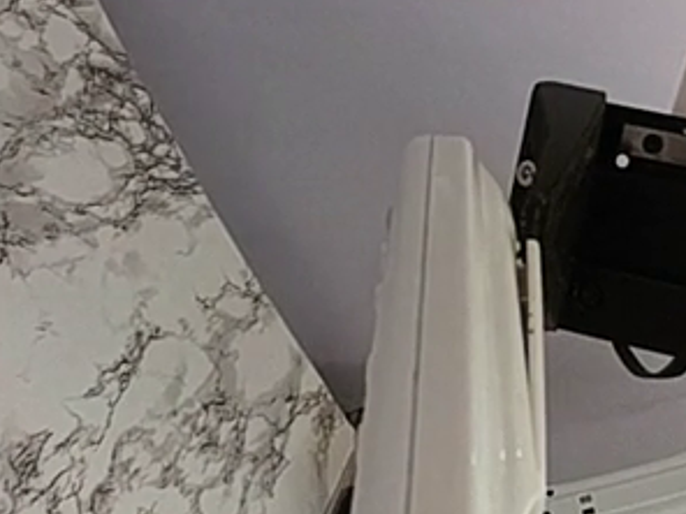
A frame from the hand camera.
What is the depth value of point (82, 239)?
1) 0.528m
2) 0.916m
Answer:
1) 0.528m
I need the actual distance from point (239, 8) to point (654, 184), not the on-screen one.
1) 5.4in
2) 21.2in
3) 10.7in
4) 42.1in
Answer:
2) 21.2in
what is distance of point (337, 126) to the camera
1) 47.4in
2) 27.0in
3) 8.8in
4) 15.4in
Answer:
2) 27.0in
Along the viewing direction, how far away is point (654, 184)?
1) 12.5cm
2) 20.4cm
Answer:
2) 20.4cm
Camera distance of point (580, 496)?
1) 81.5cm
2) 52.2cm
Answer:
2) 52.2cm
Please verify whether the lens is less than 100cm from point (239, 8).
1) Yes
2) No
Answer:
1) Yes
